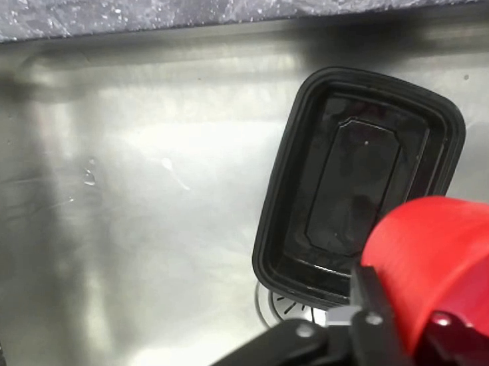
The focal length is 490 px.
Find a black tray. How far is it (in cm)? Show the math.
Pixel: (373, 133)
Opposite edges: (317, 306), (393, 78)
Apparent size = √((393 − 317)² + (306 − 78)²) = 240 px
Real size ≈ 22.7 cm
Depth = focal length × real size ÷ apparent size = 490 × 22.7 ÷ 240 = 46.3 cm
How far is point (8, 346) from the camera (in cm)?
46.1
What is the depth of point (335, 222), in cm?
50.9
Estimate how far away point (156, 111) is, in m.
0.490
